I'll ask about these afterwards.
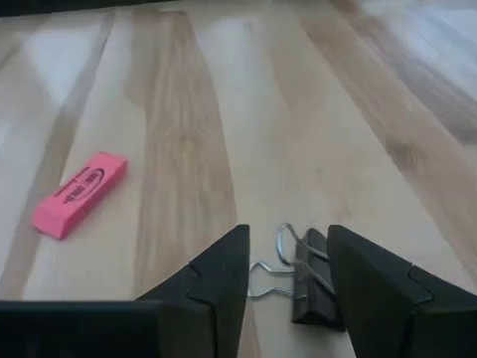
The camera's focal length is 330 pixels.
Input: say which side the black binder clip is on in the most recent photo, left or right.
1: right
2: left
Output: 1
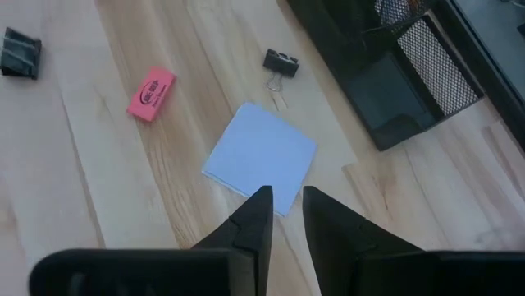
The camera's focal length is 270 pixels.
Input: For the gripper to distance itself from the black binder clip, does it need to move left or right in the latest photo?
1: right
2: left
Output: 1
